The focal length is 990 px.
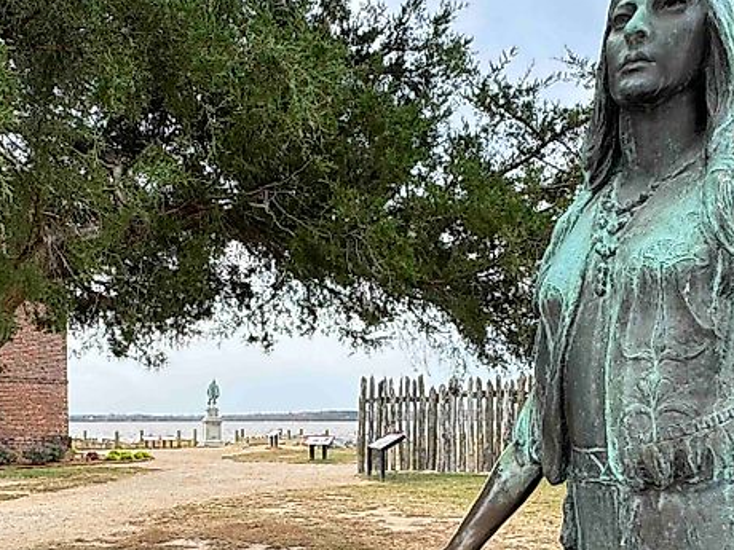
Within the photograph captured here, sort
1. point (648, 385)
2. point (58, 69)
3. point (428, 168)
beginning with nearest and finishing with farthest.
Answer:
1. point (648, 385)
2. point (58, 69)
3. point (428, 168)

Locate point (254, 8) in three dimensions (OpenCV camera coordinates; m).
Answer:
(-0.76, -1.80, 6.68)

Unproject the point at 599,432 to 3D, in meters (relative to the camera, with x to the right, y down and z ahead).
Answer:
(0.34, 0.23, 1.46)

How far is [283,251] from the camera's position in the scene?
889 centimetres

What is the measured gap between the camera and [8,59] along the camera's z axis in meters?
5.81

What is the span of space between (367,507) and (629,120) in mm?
13001

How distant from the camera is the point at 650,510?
1402mm

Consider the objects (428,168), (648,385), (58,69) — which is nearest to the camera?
(648,385)

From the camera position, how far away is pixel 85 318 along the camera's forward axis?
1012 centimetres

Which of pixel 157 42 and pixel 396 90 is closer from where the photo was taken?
pixel 157 42

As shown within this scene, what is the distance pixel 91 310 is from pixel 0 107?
18.7ft

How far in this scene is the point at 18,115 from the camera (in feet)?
18.7

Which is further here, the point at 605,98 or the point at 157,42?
the point at 157,42

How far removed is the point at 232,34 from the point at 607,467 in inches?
216

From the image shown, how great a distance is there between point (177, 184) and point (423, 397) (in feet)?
40.7

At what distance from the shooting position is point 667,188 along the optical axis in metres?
1.50

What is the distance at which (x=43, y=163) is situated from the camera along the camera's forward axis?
6231 millimetres

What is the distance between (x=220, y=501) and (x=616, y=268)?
15.4m

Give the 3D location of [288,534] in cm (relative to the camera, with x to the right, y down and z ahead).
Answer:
(-94, 308, 1176)

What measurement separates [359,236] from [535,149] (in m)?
1.74

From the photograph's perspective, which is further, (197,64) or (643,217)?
(197,64)

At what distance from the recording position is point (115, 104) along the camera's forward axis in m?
6.13

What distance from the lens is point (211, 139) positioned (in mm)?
7514
